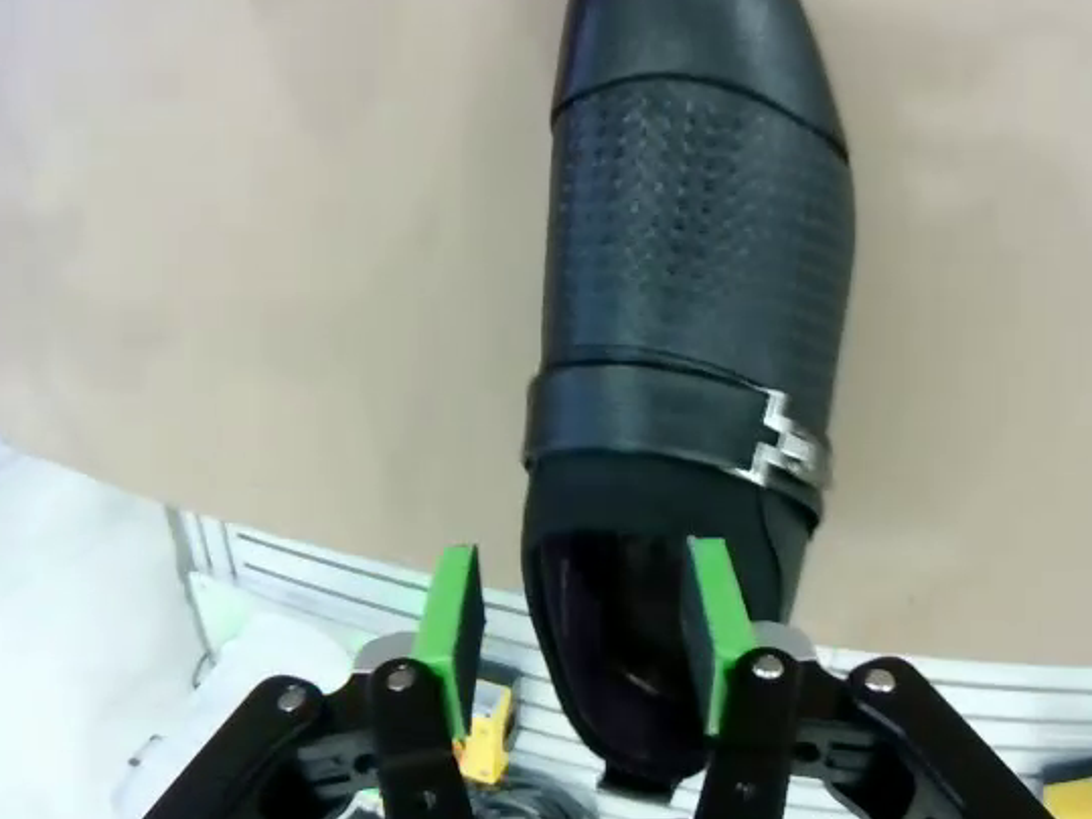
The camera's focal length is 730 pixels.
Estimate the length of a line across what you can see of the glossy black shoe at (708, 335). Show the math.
Real size ≈ 8.2 cm
Opposite edges: (543, 322), (840, 346)
Apparent size = √((840 - 543)² + (346 - 322)²) = 298 px
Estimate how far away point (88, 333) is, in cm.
33.8
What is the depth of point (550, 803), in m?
0.549
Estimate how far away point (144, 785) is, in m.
0.389
